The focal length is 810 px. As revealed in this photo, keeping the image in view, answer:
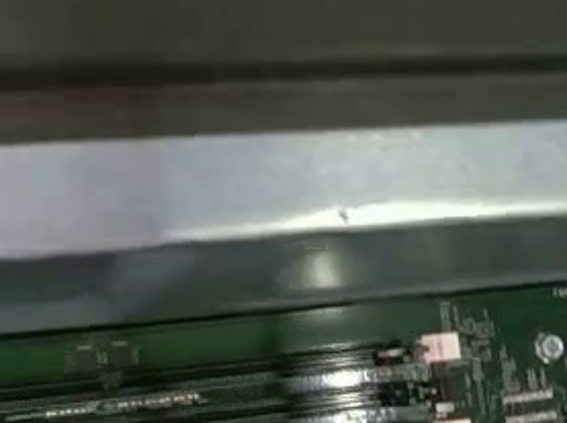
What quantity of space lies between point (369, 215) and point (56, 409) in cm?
15.1

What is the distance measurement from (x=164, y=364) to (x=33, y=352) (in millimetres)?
32

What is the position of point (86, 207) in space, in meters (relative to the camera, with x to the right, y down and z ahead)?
(-0.011, 0.000, 0.046)

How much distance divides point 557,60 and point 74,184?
0.110 ft

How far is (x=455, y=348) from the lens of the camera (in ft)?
0.65

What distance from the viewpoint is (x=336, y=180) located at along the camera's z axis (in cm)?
5.2

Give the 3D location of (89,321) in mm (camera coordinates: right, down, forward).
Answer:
(-45, 25, 183)

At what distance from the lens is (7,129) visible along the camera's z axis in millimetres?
46

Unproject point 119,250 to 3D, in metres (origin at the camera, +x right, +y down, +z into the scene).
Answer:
(-0.010, 0.002, 0.047)

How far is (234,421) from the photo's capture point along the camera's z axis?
0.19 metres

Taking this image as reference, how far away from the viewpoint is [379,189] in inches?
2.06

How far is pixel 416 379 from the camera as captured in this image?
0.663ft

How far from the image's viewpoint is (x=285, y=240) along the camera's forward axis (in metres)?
0.05

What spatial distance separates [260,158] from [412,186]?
0.01m

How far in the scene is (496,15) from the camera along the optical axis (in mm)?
56

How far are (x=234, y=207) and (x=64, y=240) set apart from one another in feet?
0.03

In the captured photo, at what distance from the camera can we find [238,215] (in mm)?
49
